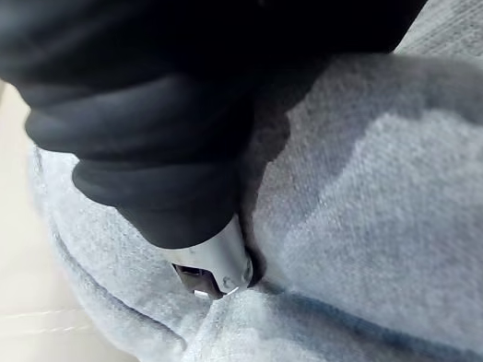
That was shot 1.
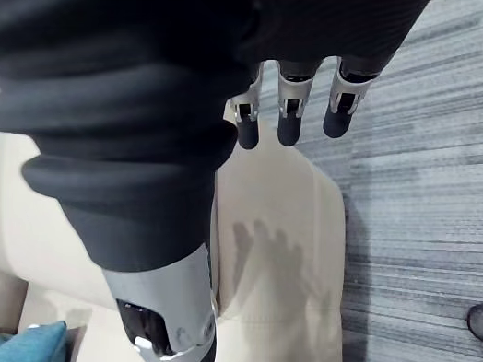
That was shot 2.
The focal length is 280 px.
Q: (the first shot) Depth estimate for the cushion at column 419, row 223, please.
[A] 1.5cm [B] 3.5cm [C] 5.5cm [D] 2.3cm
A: [C] 5.5cm
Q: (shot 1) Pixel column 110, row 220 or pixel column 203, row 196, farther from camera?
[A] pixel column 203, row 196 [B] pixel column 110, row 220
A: [B] pixel column 110, row 220
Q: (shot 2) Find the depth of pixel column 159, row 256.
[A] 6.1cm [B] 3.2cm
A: [A] 6.1cm
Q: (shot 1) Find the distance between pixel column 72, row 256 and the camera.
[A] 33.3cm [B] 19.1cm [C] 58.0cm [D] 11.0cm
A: [D] 11.0cm
